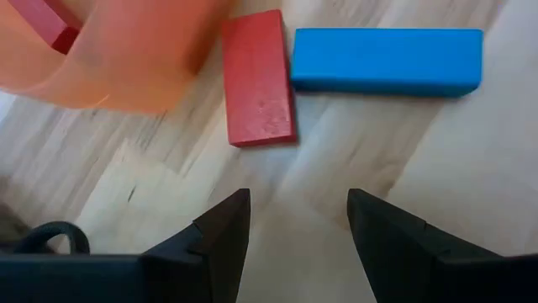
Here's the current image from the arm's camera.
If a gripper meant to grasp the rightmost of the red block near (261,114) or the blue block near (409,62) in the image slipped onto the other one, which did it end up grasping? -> the red block
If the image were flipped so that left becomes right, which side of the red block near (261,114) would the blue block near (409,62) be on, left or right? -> left
